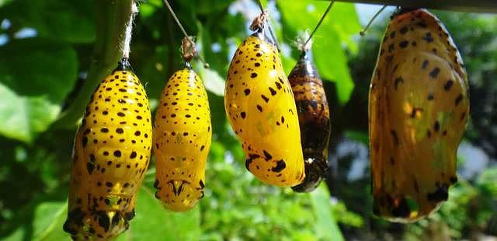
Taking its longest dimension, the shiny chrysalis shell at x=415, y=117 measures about 1.2 inches.
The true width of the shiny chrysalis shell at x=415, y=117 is 0.6 inches.
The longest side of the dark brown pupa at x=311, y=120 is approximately 0.9 inches.
